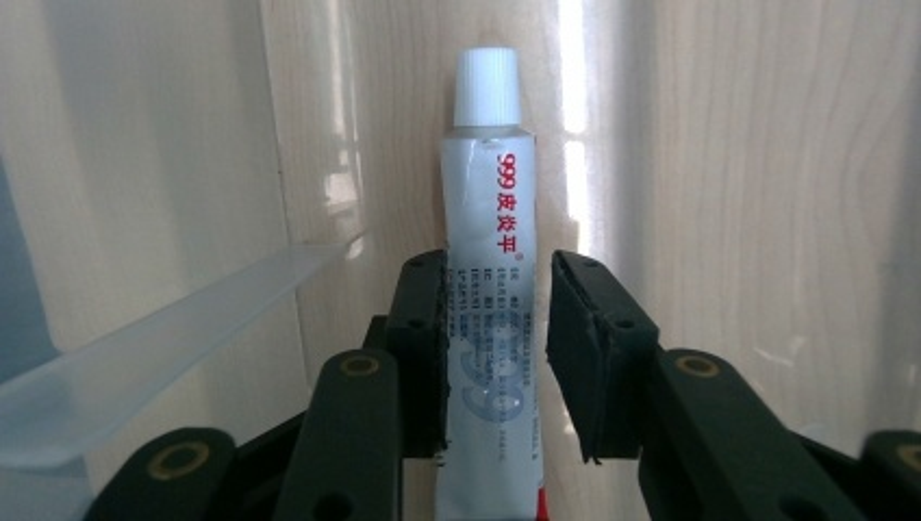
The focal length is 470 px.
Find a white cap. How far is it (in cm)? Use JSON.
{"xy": [487, 107], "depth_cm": 8.8}
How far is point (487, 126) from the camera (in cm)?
8.9
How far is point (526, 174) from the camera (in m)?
0.087
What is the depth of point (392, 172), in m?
0.123
